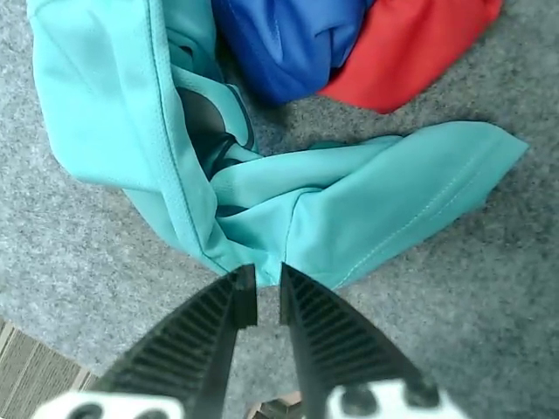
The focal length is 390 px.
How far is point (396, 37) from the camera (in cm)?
16.0
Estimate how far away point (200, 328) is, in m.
0.10
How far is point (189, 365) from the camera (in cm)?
8.6
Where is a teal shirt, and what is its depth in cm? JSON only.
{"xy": [144, 120], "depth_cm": 14.7}
